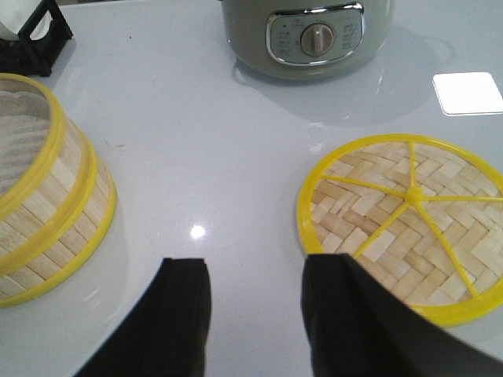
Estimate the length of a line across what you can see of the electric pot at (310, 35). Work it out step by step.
Actual size ≈ 21.9 cm
Edge pixels: (227, 39), (385, 39)
Apparent size = 385 - 227 = 158 px
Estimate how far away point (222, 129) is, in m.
0.52
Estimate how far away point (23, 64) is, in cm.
62.9
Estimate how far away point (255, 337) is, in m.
0.35
